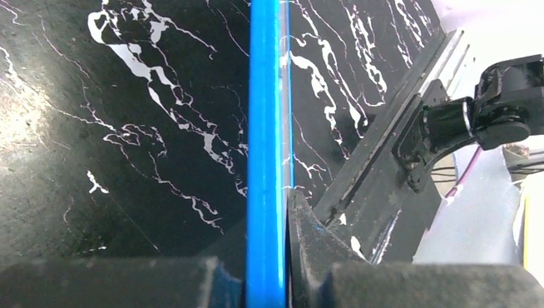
Of point (x=121, y=191) and point (x=353, y=167), the one in front from the camera's view is point (x=121, y=191).
Of point (x=194, y=165) and point (x=415, y=120), the one in front from the camera's view is point (x=194, y=165).
Of point (x=185, y=57) and point (x=9, y=85), the one in front from the camera's view is point (x=9, y=85).
The distance of point (x=408, y=123) from point (x=353, y=167) is about 13.7 cm.
From the lens, point (x=408, y=123) is about 46.1 cm away.
The actual distance between point (x=121, y=191) and point (x=9, y=85) is close to 8.0 cm.
The vector from point (x=185, y=57) to point (x=194, y=165) has a length of 7.9 cm.
